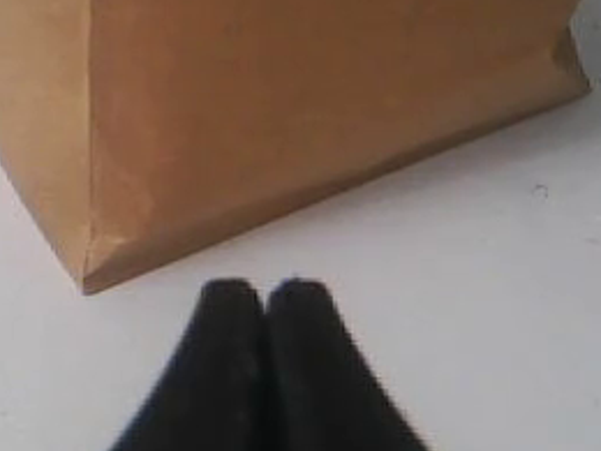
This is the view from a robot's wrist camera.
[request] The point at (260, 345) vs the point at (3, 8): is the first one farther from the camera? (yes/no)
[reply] No.
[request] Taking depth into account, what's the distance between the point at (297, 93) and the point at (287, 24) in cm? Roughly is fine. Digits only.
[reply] 3
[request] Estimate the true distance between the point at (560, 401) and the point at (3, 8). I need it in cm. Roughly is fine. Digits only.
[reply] 19
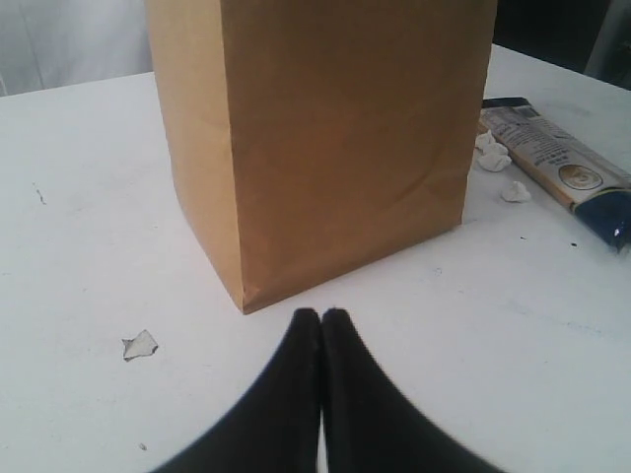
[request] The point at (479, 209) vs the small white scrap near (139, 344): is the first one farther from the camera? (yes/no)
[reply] Yes.
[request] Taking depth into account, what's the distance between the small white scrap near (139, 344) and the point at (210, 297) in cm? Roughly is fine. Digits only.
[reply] 6
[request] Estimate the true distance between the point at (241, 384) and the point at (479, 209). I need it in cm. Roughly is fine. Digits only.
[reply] 28
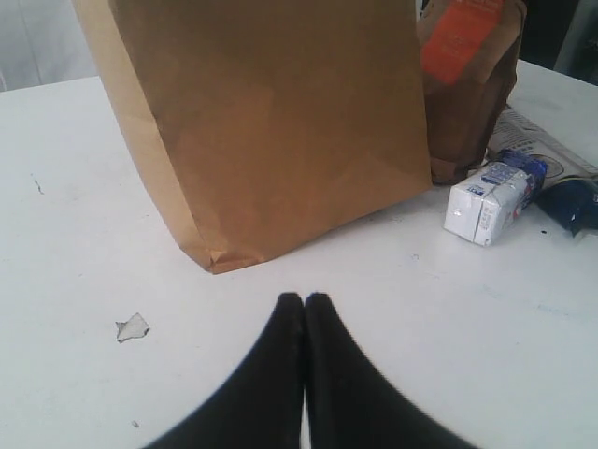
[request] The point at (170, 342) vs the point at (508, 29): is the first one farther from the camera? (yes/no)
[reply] No.
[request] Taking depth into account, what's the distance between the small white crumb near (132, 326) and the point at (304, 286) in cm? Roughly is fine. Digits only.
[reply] 12
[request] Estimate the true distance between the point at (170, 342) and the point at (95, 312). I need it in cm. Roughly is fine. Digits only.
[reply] 6
